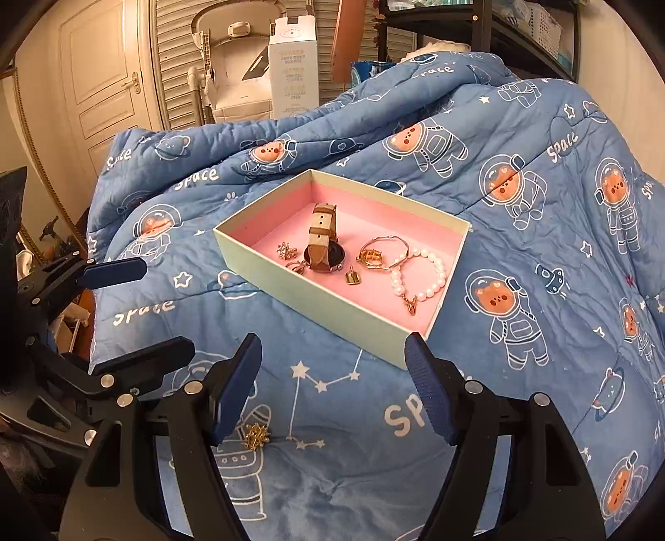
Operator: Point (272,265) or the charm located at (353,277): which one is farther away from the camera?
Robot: The charm located at (353,277).
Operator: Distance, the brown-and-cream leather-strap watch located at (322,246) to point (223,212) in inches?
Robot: Around 6.6 inches.
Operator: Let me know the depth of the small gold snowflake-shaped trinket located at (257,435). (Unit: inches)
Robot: Around 5.3 inches.
